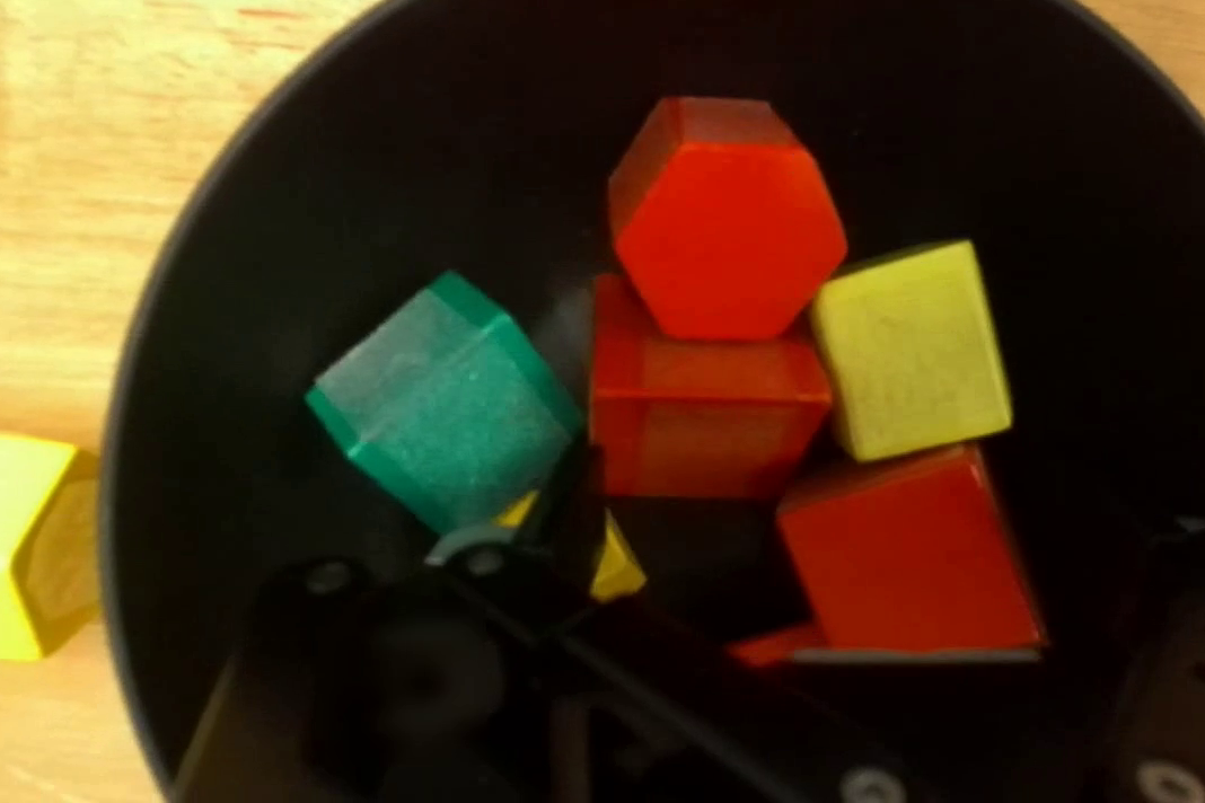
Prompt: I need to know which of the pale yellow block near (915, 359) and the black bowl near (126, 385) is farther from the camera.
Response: The pale yellow block lies farther out.

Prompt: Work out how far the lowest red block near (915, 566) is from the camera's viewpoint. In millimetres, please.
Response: About 148 millimetres.

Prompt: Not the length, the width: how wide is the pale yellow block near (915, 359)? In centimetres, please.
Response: About 2.8 centimetres across.

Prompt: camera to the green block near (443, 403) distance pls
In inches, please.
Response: 5.6 inches.

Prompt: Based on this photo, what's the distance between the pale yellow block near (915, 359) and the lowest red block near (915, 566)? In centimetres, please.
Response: That's roughly 3.7 centimetres.

